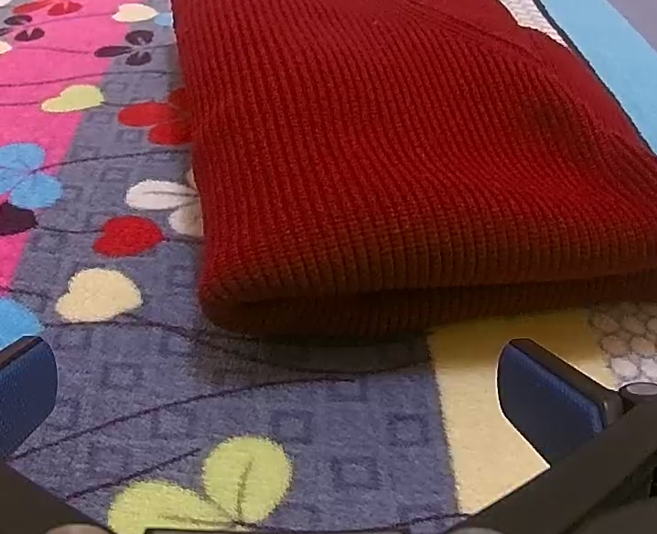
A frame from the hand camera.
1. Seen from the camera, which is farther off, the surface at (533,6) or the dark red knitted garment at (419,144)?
Farther: the surface at (533,6)
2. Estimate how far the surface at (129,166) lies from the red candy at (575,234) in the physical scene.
The camera can't see the red candy from here.
